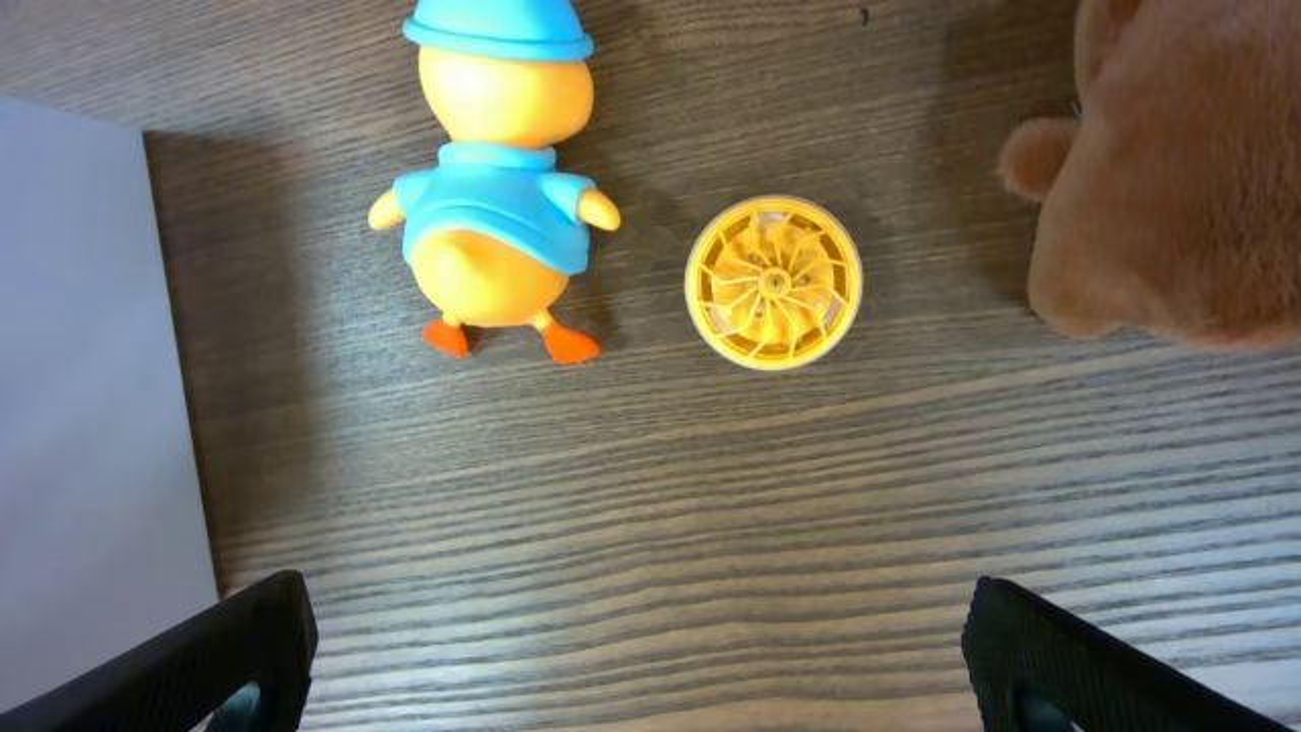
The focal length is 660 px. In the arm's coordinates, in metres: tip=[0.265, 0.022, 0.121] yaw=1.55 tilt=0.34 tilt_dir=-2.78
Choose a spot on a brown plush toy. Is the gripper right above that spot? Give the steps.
Brown plush toy: at (1163, 175)
Where the gripper would land: (696, 421)
Offset right in the image ≈ 0.108 m
Offset up in the image ≈ 0.072 m
Image right, in the arm's axes = (cos(yaw), sin(yaw)) = (cos(1.55), sin(1.55)) = (0.021, 1.000)
Image up, in the arm's axes = (-sin(yaw), cos(yaw)) = (-1.000, 0.021)
Move = offset right * image right + offset up * image up = 0.108 * (0.021, 1.000) + 0.072 * (-1.000, 0.021) = (-0.070, 0.110) m
New position = tip + move = (0.265, 0.022) + (-0.070, 0.110) = (0.195, 0.132) m
Length of the move = sqrt((-0.070)^2 + 0.110^2) = 0.130 m
Lined up (within 0.02 m)? 0.130 >= 0.02, so no
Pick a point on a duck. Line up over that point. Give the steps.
Duck: at (494, 214)
Where the gripper would land: (696, 421)
Offset right in the image ≈ -0.054 m
Offset up in the image ≈ 0.066 m
Image right, in the arm's axes = (cos(yaw), sin(yaw)) = (cos(1.55), sin(1.55)) = (0.021, 1.000)
Image up, in the arm's axes = (-sin(yaw), cos(yaw)) = (-1.000, 0.021)
Move = offset right * image right + offset up * image up = -0.054 * (0.021, 1.000) + 0.066 * (-1.000, 0.021) = (-0.067, -0.053) m
New position = tip + move = (0.265, 0.022) + (-0.067, -0.053) = (0.198, -0.031) m
Length of the move = sqrt((-0.067)^2 + (-0.053)^2) = 0.085 m
Lined up before moving (within 0.02 m)? 0.085 >= 0.02, so no
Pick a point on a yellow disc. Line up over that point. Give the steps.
Yellow disc: at (775, 267)
Where the gripper would land: (696, 421)
Offset right in the image ≈ 0.024 m
Offset up in the image ≈ 0.053 m
Image right, in the arm's axes = (cos(yaw), sin(yaw)) = (cos(1.55), sin(1.55)) = (0.021, 1.000)
Image up, in the arm's axes = (-sin(yaw), cos(yaw)) = (-1.000, 0.021)
Move = offset right * image right + offset up * image up = 0.024 * (0.021, 1.000) + 0.053 * (-1.000, 0.021) = (-0.052, 0.025) m
New position = tip + move = (0.265, 0.022) + (-0.052, 0.025) = (0.213, 0.047) m
Length of the move = sqrt((-0.052)^2 + 0.025^2) = 0.058 m
Lined up before moving (within 0.02 m)? 0.058 >= 0.02, so no
